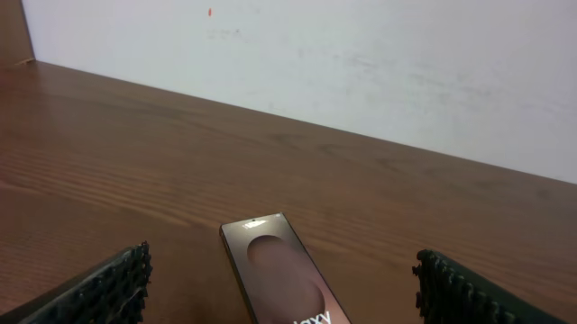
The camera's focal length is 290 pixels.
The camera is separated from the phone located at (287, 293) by 26 cm.
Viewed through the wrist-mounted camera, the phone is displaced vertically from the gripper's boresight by 15 cm down.
